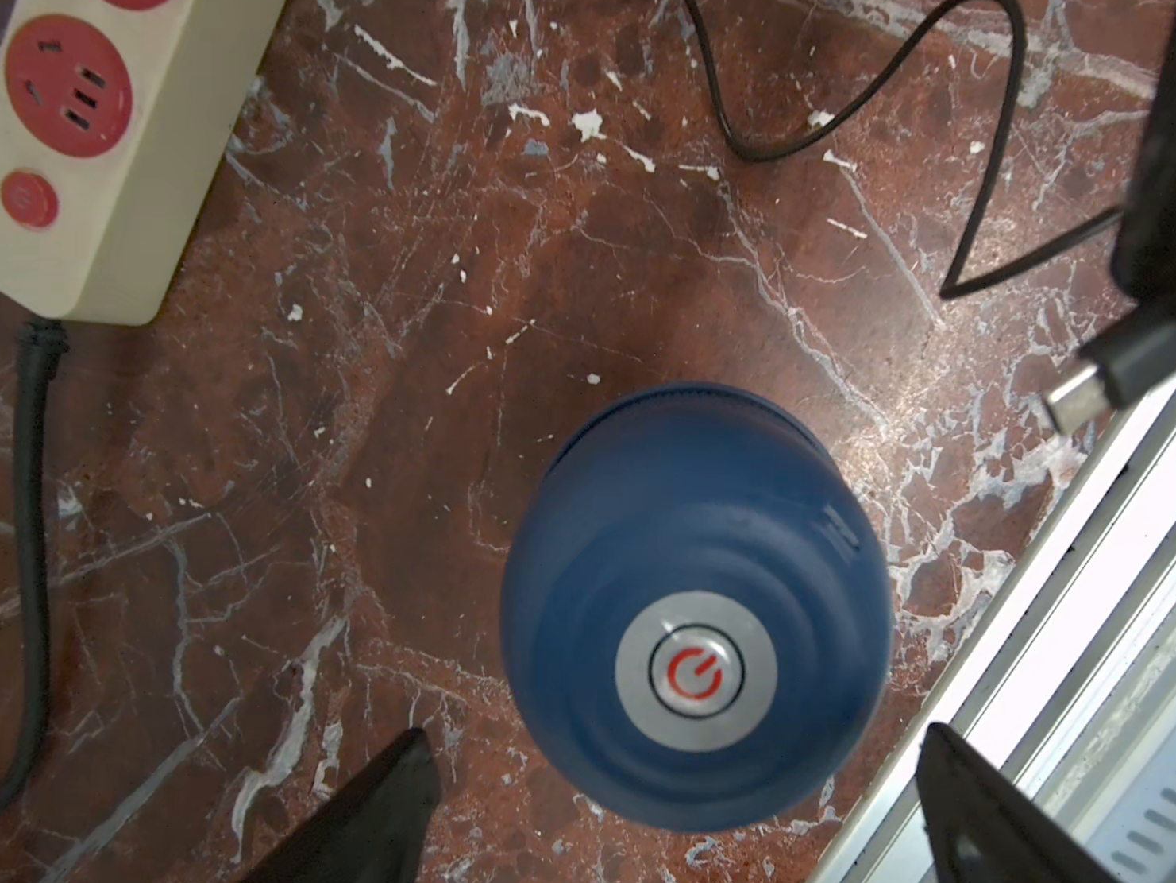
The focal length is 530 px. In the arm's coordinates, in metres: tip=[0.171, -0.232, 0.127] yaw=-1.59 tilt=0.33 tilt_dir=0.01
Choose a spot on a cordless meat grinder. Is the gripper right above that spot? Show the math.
Cordless meat grinder: pixel (693, 604)
Where the gripper would land: (669, 740)
Offset right in the image ≈ 0.005 m
Offset up in the image ≈ 0.025 m
Image right, in the arm's axes = (cos(yaw), sin(yaw)) = (cos(-1.59), sin(-1.59)) = (-0.019, -1.000)
Image up, in the arm's axes = (-sin(yaw), cos(yaw)) = (1.000, -0.019)
Move = offset right × image right + offset up × image up = 0.005 × (-0.019, -1.000) + 0.025 × (1.000, -0.019) = (0.025, -0.005) m
Goal = tip + move = (0.171, -0.232) + (0.025, -0.005) = (0.196, -0.237) m
Length of the move = √(0.025² + (-0.005)²) = 0.025 m
Lined up (within 0.02 m)? 0.025 ≥ 0.02, so no
